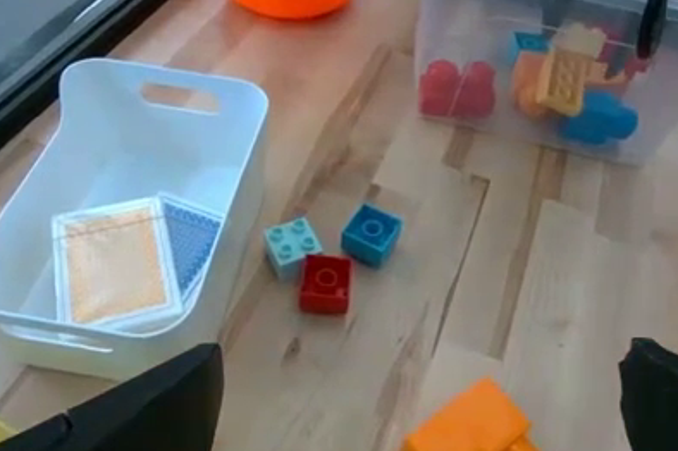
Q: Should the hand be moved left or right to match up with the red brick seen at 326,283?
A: Left, I think.
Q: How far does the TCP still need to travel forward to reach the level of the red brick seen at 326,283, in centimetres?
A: Close to 24.4 centimetres.
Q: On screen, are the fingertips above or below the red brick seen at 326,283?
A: The fingertips appear below the red brick seen at 326,283 in the photo.
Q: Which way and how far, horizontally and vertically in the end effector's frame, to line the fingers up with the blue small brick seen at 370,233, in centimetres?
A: The gripper should go 0.9 centimetres left and 5.5 centimetres down.
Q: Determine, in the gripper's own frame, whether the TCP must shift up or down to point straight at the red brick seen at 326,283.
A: In gripper coordinates, pointing straight at the red brick seen at 326,283 requires the gripper to move down.
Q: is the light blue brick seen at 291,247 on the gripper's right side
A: no
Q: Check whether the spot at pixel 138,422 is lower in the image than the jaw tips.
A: Yes.
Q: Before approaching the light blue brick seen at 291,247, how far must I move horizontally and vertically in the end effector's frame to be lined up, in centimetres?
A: The alignment correction needed for the light blue brick seen at 291,247 in the end effector's frame is 6.1 centimetres left and 5.8 centimetres down.
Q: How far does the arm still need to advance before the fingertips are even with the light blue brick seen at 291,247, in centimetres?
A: 25.4 centimetres more.
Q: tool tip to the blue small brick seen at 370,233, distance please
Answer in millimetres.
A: 283 millimetres away.
